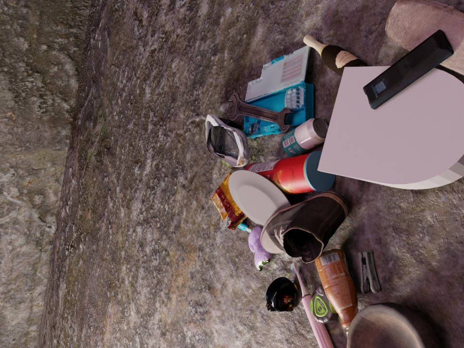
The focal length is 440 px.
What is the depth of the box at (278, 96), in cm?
102.6
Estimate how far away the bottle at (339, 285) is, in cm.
81.6
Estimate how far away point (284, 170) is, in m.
0.900
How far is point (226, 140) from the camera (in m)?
1.108
